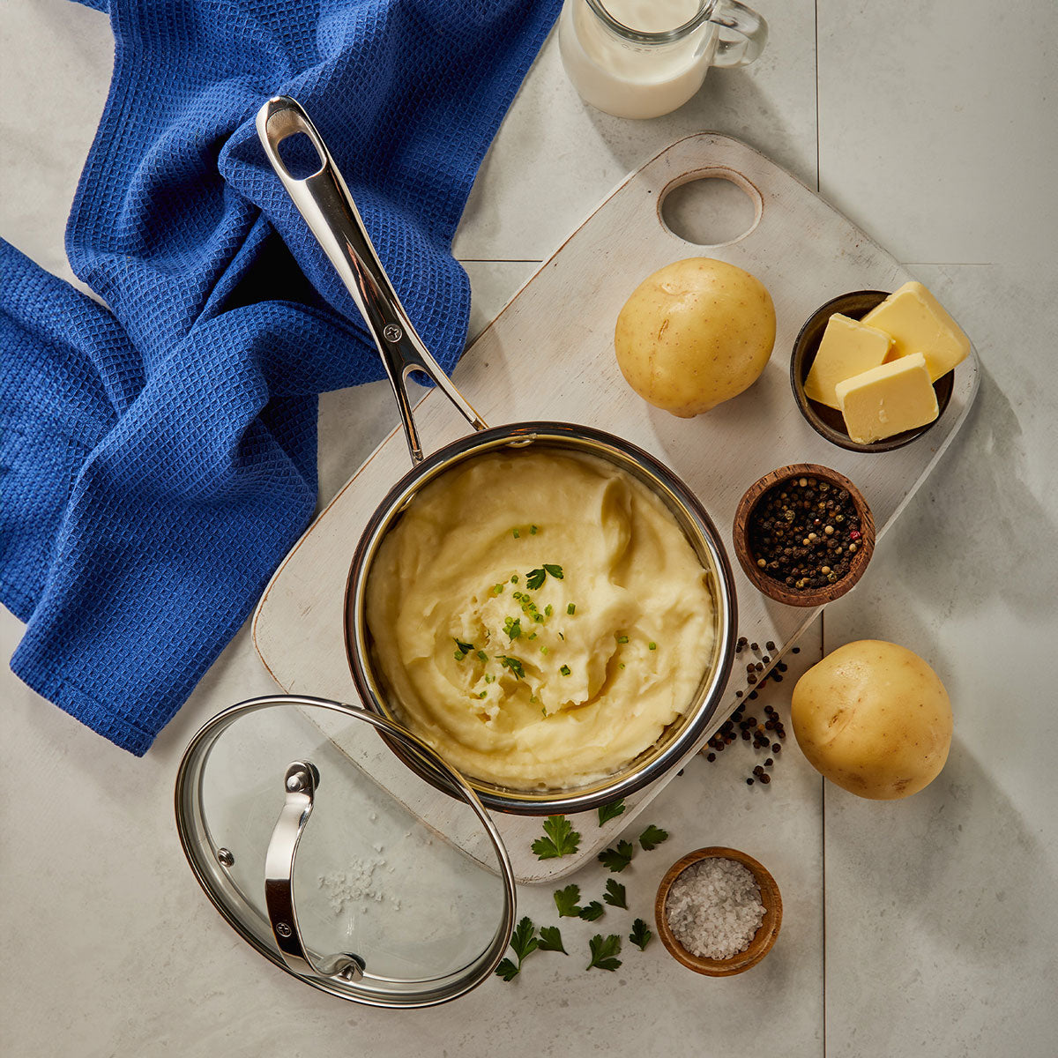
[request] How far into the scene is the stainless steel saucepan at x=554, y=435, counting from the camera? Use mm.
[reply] The camera is 631 millimeters from the stainless steel saucepan at x=554, y=435.
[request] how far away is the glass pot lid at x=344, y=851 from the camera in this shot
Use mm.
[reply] Depth: 603 millimeters.
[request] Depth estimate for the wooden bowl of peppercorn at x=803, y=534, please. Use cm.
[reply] The camera is 67.8 centimeters from the wooden bowl of peppercorn at x=803, y=534.
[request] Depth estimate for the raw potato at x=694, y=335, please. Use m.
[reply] Estimated at 0.647 meters.
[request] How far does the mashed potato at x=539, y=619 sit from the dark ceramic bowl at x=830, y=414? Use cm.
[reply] About 18.7 centimeters apart.
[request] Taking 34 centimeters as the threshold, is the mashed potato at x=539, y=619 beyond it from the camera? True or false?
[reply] true
